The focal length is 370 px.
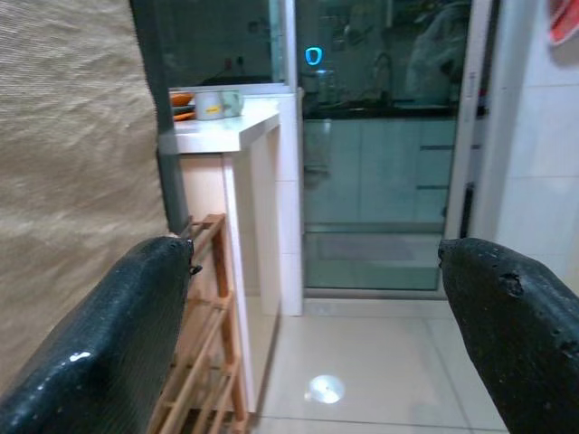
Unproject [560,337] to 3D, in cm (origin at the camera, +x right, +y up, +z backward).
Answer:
(4.5, -2.1, -6.0)

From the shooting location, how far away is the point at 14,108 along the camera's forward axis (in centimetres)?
27.1

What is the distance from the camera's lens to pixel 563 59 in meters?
0.953

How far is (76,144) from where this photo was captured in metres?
0.332

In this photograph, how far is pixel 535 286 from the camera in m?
0.067

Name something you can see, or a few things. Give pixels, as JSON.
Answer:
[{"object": "white counter", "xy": [227, 131]}, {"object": "glass door", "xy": [388, 153]}]

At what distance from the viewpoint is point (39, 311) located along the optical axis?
293 millimetres

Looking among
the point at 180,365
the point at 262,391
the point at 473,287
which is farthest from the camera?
the point at 262,391

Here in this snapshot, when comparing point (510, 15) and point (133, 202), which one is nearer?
point (133, 202)

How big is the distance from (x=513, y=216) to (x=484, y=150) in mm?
227

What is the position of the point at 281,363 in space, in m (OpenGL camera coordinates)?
(-0.026, -0.453, -1.090)

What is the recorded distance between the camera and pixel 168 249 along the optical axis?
3.38 inches

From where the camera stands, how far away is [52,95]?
305 millimetres

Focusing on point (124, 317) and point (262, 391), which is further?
point (262, 391)

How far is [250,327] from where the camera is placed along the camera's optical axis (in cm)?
85.8

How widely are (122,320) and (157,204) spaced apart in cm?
45.1

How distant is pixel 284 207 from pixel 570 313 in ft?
3.621

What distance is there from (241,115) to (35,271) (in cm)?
79.0
